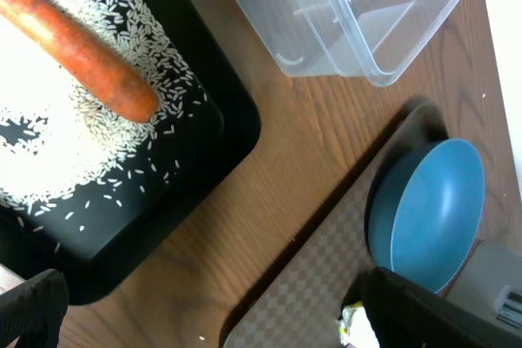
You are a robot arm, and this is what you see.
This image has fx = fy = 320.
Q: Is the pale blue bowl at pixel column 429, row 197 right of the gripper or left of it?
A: right
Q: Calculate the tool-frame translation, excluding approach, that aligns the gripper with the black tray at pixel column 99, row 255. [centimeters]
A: left by 8.6 centimeters and down by 8.4 centimeters
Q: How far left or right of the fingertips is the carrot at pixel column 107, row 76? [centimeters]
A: left by 6.5 centimeters
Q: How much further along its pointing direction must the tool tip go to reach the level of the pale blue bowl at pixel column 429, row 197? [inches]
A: around 11.7 inches
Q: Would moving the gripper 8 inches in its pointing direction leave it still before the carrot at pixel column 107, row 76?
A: nope
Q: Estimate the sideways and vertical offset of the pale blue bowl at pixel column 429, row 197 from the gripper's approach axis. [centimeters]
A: right by 29.2 centimeters and down by 14.3 centimeters
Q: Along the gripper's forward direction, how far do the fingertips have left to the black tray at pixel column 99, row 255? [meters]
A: around 0.111 meters
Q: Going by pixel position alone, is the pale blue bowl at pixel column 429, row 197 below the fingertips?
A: nope
